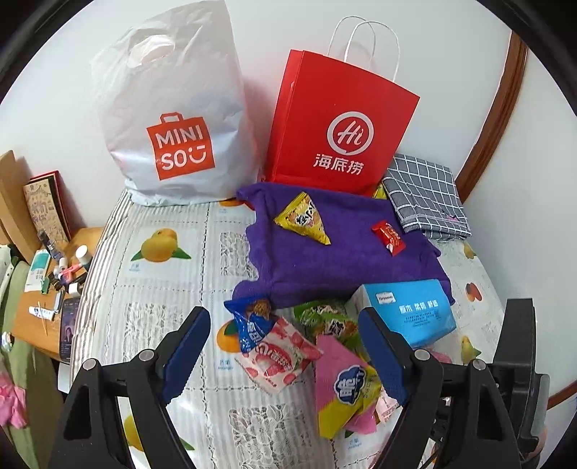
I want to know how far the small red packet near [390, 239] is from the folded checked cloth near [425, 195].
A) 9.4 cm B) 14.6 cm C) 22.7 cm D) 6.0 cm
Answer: C
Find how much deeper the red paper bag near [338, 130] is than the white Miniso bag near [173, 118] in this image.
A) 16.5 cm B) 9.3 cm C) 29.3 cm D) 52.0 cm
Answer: B
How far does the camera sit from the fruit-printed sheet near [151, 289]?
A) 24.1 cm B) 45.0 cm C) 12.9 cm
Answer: A
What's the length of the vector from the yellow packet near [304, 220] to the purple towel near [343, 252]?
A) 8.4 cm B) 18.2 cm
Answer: A
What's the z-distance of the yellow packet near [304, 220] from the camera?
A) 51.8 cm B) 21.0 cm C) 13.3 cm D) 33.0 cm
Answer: D
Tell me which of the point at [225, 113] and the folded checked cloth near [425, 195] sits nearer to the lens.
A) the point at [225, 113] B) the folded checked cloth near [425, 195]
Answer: A
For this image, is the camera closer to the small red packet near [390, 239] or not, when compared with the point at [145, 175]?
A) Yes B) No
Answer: B
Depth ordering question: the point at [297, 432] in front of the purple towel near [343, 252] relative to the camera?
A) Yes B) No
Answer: A
